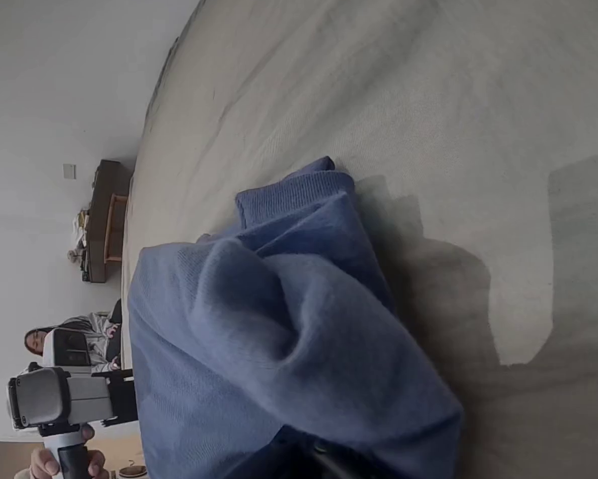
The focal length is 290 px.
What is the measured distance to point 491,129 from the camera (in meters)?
0.066

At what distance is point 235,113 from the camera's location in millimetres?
221

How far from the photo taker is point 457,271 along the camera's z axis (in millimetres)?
70

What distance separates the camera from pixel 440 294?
73mm

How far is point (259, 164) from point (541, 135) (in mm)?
142

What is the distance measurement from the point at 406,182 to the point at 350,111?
4.4 cm

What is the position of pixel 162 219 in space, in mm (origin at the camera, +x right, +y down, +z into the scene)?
(-206, -37, 409)

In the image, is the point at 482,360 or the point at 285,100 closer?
the point at 482,360

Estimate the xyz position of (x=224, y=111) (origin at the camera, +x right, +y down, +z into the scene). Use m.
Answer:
(-0.067, -0.119, 0.244)

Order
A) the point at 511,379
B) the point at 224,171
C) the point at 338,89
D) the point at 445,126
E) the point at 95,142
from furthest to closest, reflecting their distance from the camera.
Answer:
the point at 95,142 → the point at 224,171 → the point at 338,89 → the point at 445,126 → the point at 511,379

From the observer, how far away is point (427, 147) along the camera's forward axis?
83mm

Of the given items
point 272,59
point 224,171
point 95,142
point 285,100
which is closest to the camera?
point 285,100

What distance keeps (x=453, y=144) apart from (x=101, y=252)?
84.15 inches

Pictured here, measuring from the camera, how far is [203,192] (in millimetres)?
249

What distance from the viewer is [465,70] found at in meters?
0.073

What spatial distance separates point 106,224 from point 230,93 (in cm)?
177.0

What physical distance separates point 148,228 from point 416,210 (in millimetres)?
584

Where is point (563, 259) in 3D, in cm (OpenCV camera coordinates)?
(6.1, 0.1, 4.7)

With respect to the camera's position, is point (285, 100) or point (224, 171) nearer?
point (285, 100)

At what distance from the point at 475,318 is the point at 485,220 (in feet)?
0.086

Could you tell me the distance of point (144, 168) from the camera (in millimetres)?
879

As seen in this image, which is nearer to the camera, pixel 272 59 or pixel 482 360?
pixel 482 360

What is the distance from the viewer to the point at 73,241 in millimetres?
2104
